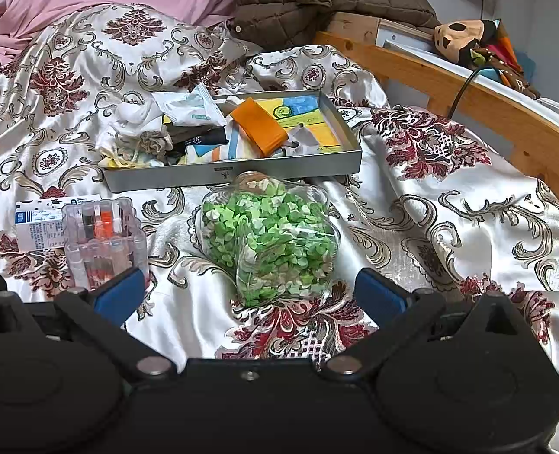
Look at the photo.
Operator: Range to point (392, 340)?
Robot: 6.9 cm.
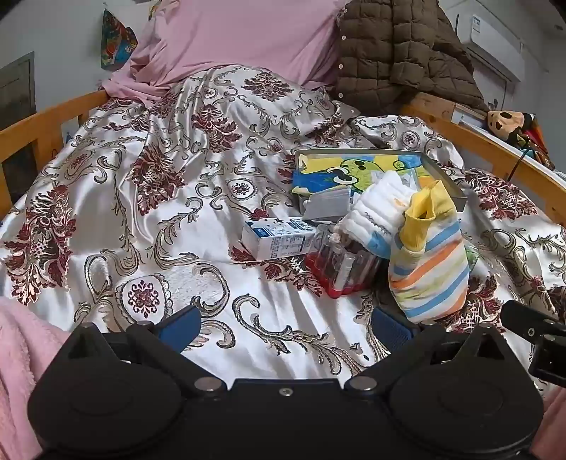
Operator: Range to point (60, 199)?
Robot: 26.1 cm.
